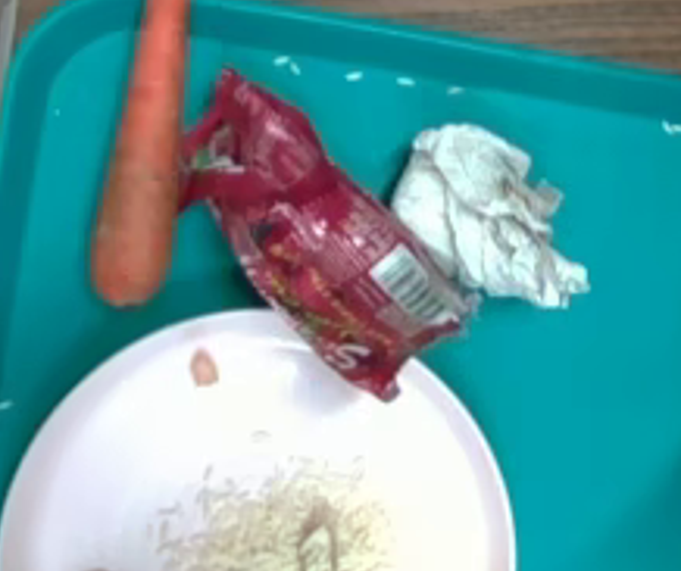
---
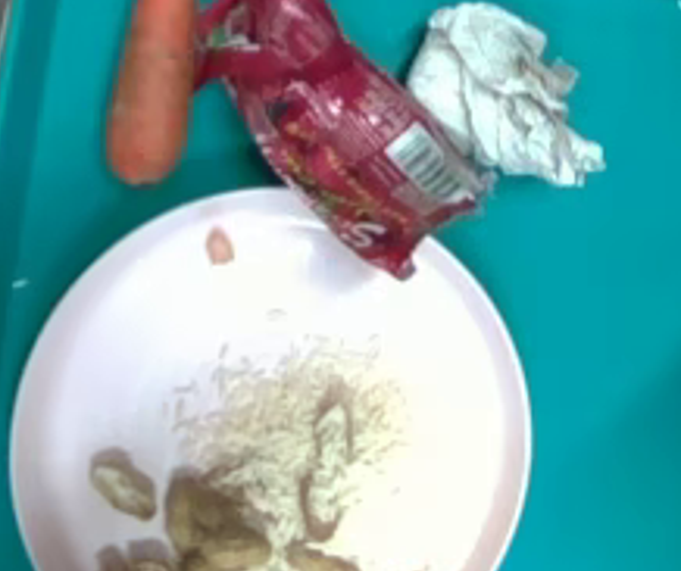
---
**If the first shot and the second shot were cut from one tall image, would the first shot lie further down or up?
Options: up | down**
up

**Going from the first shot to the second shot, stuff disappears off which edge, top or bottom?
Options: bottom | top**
top

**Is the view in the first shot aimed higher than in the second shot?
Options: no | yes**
yes

